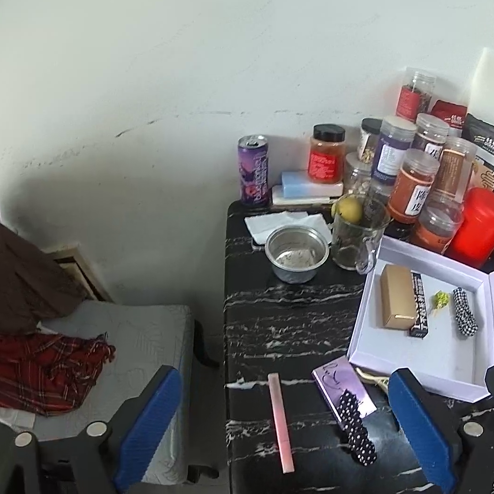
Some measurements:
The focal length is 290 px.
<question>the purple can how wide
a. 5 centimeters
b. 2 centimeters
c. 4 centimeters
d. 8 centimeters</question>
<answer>a. 5 centimeters</answer>
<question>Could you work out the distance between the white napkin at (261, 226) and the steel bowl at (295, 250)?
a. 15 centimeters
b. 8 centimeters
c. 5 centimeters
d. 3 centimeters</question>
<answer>b. 8 centimeters</answer>
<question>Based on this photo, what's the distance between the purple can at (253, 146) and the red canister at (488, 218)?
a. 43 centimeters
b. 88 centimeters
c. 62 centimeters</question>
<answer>a. 43 centimeters</answer>
